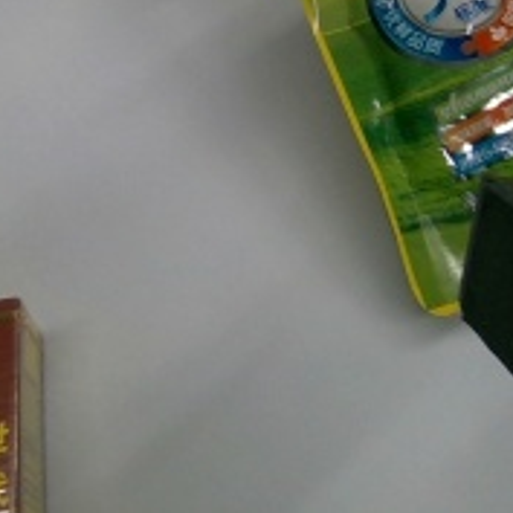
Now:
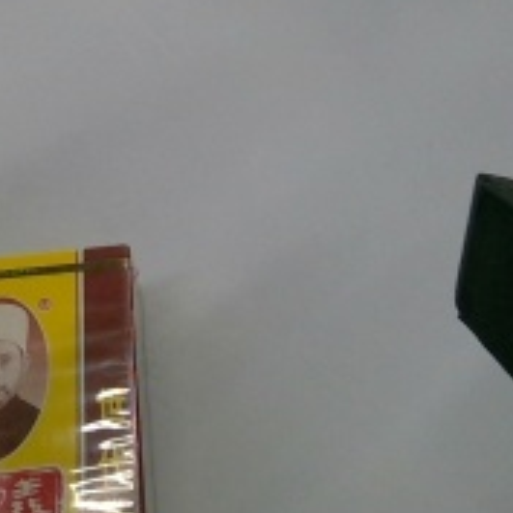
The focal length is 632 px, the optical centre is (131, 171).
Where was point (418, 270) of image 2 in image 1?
[284, 304]
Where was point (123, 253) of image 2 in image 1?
[14, 305]
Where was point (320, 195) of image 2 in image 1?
[202, 242]
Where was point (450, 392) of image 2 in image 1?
[305, 410]
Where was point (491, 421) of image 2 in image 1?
[339, 433]
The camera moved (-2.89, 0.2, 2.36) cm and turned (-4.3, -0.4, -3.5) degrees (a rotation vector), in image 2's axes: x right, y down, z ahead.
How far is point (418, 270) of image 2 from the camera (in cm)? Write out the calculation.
Same point in image 1: (284, 304)
Lens distortion: small
Corrected for the turn = (284, 304) rotated by (4.3, 0.4, 3.5) degrees = (280, 264)
Parallax in x = 280 - 418 = -138 px
Pixels from centre = 280 - 131 = 149 px
Depth = (focal length × move right - pixels from centre × move ahead) / parallax = (632 × (-2.89) - 149 × 2.36) / (-138) = (-1826.48 - 351.64) / (-138) = -2178.12 / (-138) = 15.8 cm
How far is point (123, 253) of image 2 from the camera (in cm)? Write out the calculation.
Same point in image 1: (14, 305)
Lens distortion: small
Corrected for the turn = (14, 305) rotated by (4.3, 0.4, 3.5) degrees = (14, 249)
Parallax in x = 14 - 123 = -109 px
Pixels from centre = 14 - 131 = -117 px
Depth = (focal length × move right - pixels from centre × move ahead) / parallax = (632 × (-2.89) - (-117) × 2.36) / (-109) = (-1826.48 - (-276.12)) / (-109) = -1550.36 / (-109) = 14.2 cm
